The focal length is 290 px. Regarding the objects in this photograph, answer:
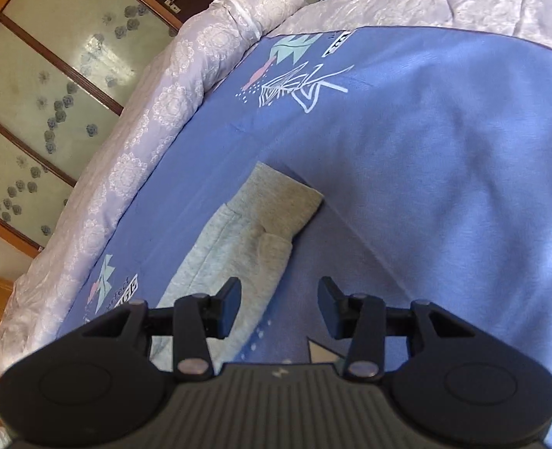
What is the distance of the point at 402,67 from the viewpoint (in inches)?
9.58

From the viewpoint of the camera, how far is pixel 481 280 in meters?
0.125

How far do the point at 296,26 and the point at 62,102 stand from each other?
5.907ft

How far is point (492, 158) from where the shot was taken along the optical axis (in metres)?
0.146

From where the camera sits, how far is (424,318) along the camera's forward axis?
0.076 m

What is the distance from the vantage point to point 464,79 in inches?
7.26

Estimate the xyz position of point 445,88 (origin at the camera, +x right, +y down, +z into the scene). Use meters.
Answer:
(0.144, -0.116, 0.196)

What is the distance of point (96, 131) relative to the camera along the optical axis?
1.656 m

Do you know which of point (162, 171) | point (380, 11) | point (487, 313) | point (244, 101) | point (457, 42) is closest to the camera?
point (487, 313)

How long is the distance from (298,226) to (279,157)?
0.113 m

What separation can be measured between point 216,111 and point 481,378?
58.6cm

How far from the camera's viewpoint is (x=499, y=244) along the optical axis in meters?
0.125

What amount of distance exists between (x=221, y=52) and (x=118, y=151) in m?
0.363

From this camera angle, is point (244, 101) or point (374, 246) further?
point (244, 101)

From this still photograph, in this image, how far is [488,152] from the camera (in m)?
0.149

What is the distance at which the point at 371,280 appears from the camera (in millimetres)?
175

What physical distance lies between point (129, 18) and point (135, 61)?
0.329 meters

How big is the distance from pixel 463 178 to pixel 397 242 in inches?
2.46

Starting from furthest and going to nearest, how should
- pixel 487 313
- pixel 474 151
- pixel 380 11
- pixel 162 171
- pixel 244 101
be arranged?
pixel 162 171 > pixel 244 101 > pixel 380 11 > pixel 474 151 > pixel 487 313

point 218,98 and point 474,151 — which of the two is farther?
point 218,98

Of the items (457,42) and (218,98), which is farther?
(218,98)

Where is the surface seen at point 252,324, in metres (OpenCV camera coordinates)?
(-0.018, 0.073, 0.203)

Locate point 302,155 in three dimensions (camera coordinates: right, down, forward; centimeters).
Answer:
(2.7, -6.9, 28.7)
